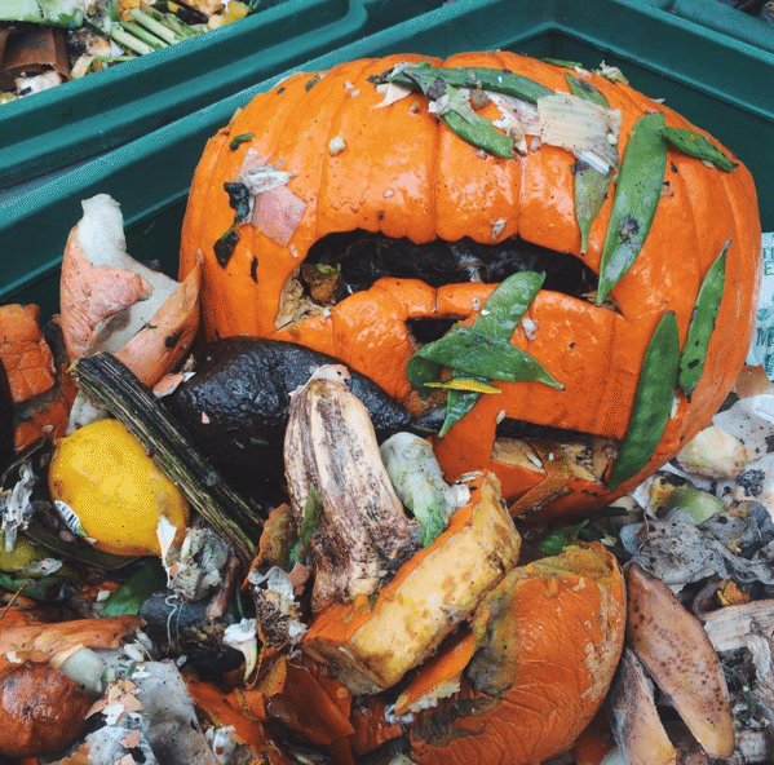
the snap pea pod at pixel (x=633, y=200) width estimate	0.019 m
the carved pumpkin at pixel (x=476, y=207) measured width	0.258 m
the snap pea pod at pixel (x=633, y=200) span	0.087 m
